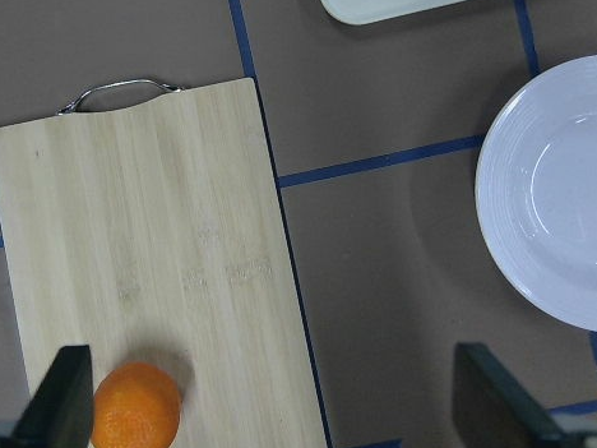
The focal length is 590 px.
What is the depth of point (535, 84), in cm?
47.6
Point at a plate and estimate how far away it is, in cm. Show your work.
Pixel: (551, 174)
Edge pixels: (551, 69), (551, 314)
Size in pixels = 314 - 69 = 245 px
True size ≈ 19.6 cm
Distance from the camera = focal length · true size / size in pixels = 590 · 19.6 / 245 = 47.2 cm
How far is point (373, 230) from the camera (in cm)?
51.0
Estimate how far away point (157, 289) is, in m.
0.508
